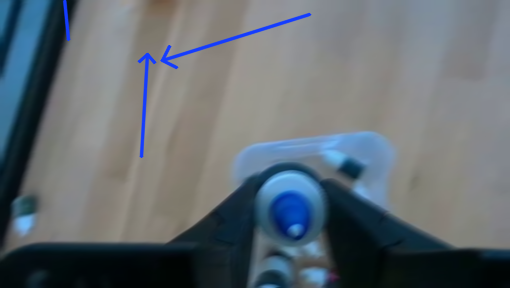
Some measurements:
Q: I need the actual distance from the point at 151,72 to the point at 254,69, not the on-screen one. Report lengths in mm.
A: 136 millimeters.
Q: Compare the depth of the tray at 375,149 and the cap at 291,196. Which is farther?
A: The tray.
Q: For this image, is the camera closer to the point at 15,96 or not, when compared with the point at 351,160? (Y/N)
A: N.
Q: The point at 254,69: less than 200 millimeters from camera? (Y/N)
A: N.
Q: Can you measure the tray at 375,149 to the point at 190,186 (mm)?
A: 223 millimeters.
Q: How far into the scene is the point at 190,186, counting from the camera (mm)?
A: 318 millimeters.
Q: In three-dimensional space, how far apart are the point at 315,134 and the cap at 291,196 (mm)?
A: 225 millimeters.
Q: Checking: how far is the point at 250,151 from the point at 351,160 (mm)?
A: 115 millimeters.
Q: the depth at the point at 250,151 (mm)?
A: 312 millimeters.
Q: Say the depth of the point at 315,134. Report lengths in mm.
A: 304 millimeters.
